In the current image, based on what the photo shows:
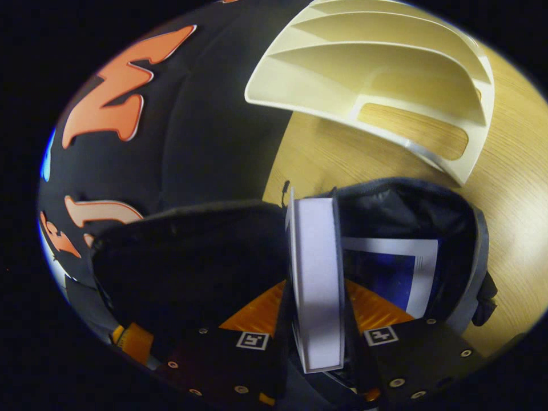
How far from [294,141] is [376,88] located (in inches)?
10.63

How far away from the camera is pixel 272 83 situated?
7.79 inches

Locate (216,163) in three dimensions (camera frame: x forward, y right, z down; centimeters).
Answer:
(47.2, -16.0, -12.7)

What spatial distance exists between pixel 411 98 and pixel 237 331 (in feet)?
1.05

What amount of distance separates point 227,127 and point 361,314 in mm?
477

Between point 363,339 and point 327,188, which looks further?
point 327,188

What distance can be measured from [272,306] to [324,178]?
28.7 cm

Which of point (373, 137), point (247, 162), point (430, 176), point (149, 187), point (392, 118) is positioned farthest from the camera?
point (247, 162)

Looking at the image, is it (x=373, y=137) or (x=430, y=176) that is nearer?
(x=430, y=176)

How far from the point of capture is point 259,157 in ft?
1.72

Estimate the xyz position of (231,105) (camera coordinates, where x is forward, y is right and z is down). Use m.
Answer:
(0.379, -0.114, -0.270)

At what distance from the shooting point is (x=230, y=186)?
0.53 meters

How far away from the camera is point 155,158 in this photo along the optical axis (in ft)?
1.21

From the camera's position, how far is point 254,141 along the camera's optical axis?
484mm

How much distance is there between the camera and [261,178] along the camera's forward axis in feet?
1.85

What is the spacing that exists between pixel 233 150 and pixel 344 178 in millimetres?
315

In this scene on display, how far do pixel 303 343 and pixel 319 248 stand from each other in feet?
0.26

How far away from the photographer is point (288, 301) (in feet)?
0.37

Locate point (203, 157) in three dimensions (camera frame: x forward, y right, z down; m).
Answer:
(0.442, -0.187, -0.140)

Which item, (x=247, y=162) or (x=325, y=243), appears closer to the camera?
(x=325, y=243)

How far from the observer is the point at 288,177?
465mm

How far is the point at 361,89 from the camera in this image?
0.735 feet

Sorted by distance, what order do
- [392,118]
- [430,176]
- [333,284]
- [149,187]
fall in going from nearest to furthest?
[333,284] → [430,176] → [392,118] → [149,187]
